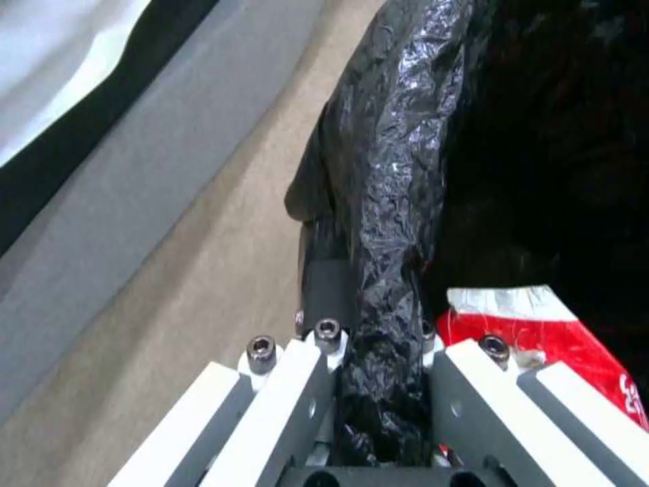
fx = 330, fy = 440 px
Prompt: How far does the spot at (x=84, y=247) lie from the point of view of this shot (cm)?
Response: About 39.3 cm from the camera.

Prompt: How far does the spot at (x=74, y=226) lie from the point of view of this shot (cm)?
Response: About 36.9 cm from the camera.

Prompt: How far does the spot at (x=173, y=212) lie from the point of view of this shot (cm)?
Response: About 50.9 cm from the camera.

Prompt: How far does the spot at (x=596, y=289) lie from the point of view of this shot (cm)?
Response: About 21.6 cm from the camera.

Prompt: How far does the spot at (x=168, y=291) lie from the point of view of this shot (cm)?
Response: About 48.4 cm from the camera.

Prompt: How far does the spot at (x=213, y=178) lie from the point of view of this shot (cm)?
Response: About 56.7 cm from the camera.

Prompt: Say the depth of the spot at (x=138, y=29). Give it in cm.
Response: The spot at (x=138, y=29) sits about 34.0 cm away.

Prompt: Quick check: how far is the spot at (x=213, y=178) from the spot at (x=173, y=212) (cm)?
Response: It's about 8.6 cm.

